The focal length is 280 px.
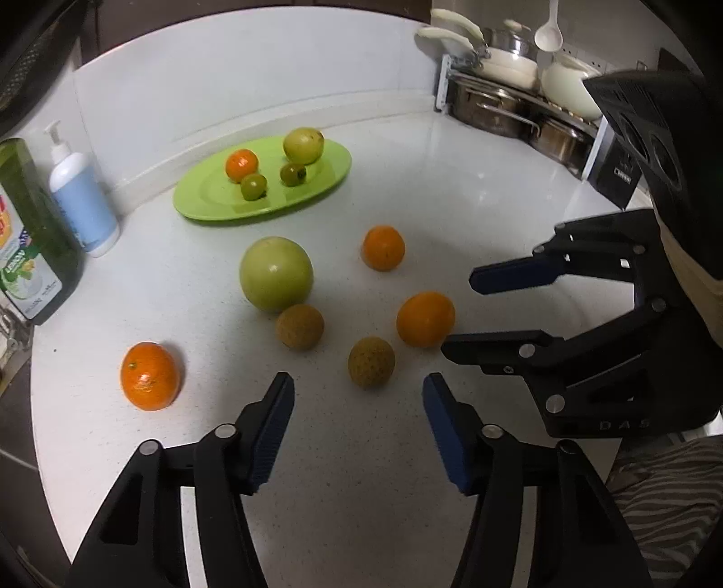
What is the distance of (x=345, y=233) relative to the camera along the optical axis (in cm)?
23.7

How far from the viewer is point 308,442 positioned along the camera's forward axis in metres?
0.135

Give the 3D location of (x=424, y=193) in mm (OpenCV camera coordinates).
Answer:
(75, -127, 287)

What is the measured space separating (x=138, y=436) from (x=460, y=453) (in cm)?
18.6

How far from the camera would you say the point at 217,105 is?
28.8 centimetres

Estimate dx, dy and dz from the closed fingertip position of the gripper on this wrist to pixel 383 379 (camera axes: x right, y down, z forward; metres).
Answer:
(0.014, 0.005, 0.016)

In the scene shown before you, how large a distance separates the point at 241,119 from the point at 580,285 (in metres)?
0.501

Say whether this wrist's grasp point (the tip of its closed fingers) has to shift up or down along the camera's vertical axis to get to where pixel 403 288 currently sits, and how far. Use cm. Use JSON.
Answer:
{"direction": "up", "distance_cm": 4.8}

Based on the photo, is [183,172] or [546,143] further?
[546,143]

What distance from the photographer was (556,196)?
329 mm

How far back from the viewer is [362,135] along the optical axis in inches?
15.92

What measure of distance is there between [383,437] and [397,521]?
0.049m

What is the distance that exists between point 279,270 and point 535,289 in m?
0.206

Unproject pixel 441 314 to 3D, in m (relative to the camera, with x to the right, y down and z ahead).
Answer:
(0.048, 0.004, 0.156)

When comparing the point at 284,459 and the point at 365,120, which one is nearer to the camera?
the point at 284,459

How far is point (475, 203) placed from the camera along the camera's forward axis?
282 mm

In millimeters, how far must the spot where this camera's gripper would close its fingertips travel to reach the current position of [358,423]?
31

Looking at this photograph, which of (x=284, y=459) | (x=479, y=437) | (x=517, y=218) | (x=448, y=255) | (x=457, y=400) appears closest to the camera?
(x=479, y=437)

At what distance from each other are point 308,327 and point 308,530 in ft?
0.373

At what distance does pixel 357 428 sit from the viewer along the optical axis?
5.55 inches

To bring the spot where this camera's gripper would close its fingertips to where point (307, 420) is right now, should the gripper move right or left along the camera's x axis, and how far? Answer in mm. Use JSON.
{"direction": "left", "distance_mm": 27}

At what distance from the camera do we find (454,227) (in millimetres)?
249

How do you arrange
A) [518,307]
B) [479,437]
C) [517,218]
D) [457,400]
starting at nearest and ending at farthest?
[479,437] → [457,400] → [518,307] → [517,218]

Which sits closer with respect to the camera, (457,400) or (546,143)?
(457,400)

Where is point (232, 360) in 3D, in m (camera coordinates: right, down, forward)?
(-0.080, 0.034, 0.162)

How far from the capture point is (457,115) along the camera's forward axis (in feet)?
1.714

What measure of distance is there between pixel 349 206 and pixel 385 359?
0.581 feet
